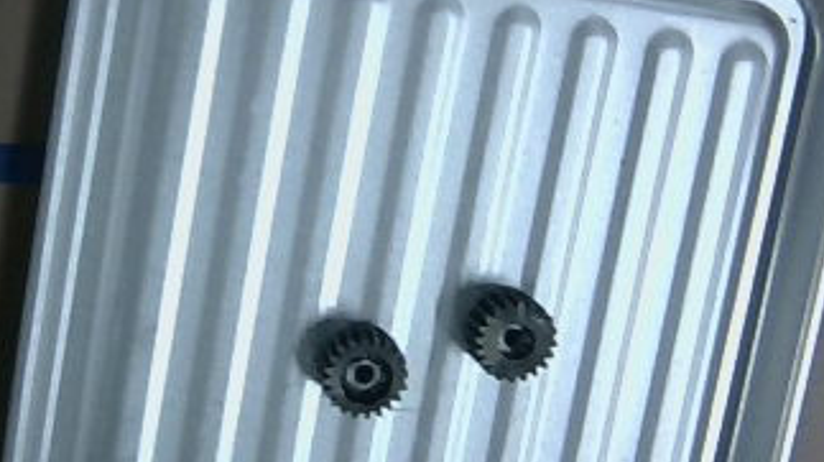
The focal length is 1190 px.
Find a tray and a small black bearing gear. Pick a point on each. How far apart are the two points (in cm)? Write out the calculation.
Tray: at (363, 95), depth ≈ 29.4 cm
Small black bearing gear: at (506, 325), depth ≈ 29.4 cm
Difference in the image plane ≈ 6.7 cm
Depth difference = 29.4 - 29.4 = 0.0 cm
Total distance = √(difference in the image plane² + depth difference²) = √(6.7² + 0.0²) = 6.7 cm
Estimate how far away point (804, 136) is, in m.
0.308
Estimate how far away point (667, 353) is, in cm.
31.3
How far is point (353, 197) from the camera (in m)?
0.298
